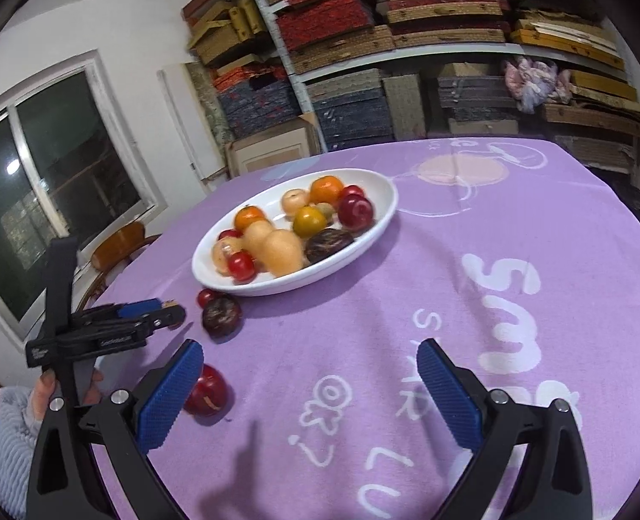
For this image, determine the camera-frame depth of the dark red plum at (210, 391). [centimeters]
Approx. 14.7 cm.
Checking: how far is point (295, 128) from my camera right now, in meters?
Approx. 1.270 m.
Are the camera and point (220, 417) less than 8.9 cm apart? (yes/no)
No.
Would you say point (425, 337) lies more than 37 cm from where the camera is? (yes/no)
No.
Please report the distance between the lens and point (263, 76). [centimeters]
Approx. 137.5 cm.
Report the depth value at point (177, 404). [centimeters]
Approx. 7.6 cm.
